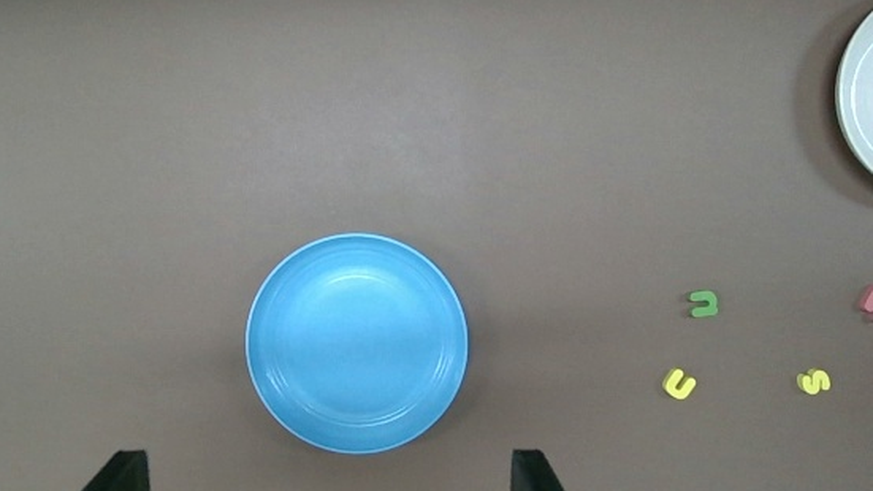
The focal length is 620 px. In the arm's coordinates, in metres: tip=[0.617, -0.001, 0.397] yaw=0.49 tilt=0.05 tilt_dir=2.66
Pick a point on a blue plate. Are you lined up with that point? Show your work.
Blue plate: pixel (357, 331)
Going straight down, the gripper lands at: (373, 279)
Offset right in the picture ≈ -0.016 m
Offset up in the picture ≈ -0.048 m
Picture right, in the arm's axes = (cos(yaw), sin(yaw)) = (cos(0.49), sin(0.49)) = (0.882, 0.471)
Picture up, in the arm's axes = (-sin(yaw), cos(yaw)) = (-0.471, 0.882)
Move = offset right * picture right + offset up * picture up = -0.016 * (0.882, 0.471) + (-0.048) * (-0.471, 0.882) = (0.008, -0.050) m
Goal = tip + move = (0.617, -0.001) + (0.008, -0.050) = (0.625, -0.051) m
Length of the move = sqrt(0.008^2 + (-0.050)^2) = 0.051 m
Lined up (within 0.02 m)? 0.051 >= 0.02, so no
